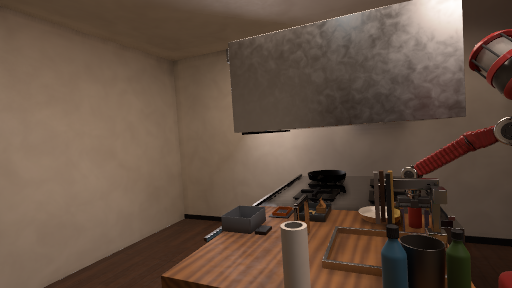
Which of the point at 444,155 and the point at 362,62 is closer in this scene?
the point at 444,155

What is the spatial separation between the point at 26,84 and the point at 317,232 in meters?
3.130

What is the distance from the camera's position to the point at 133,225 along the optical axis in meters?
3.796

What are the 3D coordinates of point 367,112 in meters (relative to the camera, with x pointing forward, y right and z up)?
(1.577, 0.657, 0.186)

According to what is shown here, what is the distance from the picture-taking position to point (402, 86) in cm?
149.5

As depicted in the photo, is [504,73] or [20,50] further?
[20,50]

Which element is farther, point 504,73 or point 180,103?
point 180,103

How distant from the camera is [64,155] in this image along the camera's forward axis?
9.835 ft

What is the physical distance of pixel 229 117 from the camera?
431.1 cm

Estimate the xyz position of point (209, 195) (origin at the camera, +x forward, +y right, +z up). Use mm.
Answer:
(4564, -793, -879)

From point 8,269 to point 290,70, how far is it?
3125 millimetres

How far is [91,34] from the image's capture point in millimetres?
3331

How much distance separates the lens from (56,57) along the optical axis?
296.7 cm

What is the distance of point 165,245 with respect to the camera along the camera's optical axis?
3633 millimetres

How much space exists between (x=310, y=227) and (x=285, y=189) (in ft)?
3.536

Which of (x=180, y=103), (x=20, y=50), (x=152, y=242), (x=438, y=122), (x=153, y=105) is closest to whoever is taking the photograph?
(x=20, y=50)

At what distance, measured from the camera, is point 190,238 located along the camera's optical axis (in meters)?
3.825

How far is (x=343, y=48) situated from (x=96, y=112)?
3088mm

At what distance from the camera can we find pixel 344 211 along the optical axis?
167.9cm

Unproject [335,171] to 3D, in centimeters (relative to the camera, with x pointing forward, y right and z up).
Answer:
(283.5, 84.2, -29.1)

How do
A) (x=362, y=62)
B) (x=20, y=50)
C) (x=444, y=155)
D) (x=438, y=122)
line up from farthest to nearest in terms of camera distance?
(x=438, y=122)
(x=20, y=50)
(x=362, y=62)
(x=444, y=155)

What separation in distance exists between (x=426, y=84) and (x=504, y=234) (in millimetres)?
2753

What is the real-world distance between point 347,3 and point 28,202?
3.927m
